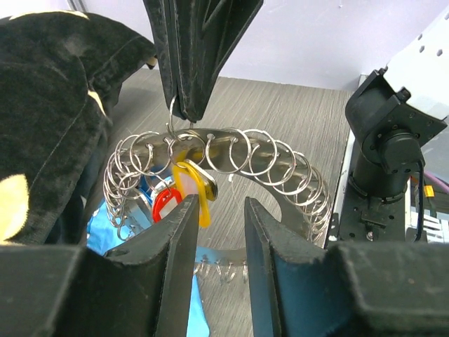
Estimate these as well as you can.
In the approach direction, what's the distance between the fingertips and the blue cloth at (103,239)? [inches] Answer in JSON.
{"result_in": 2.5}

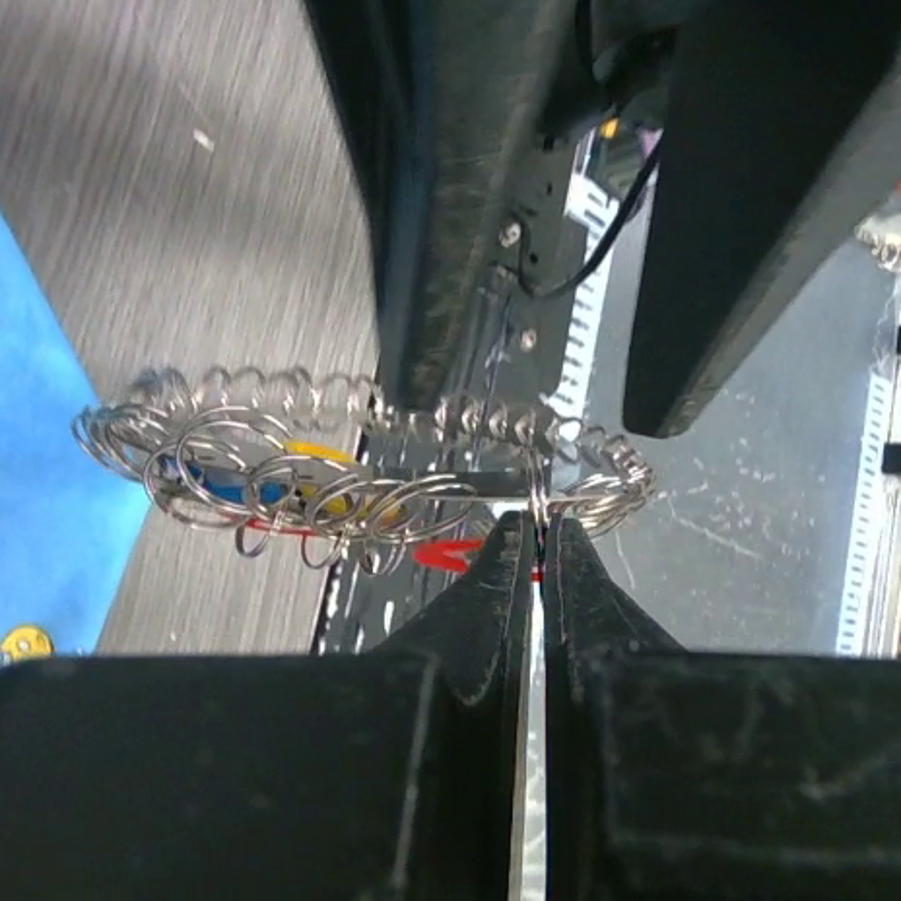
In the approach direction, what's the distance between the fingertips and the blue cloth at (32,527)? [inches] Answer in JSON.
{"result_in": 2.1}

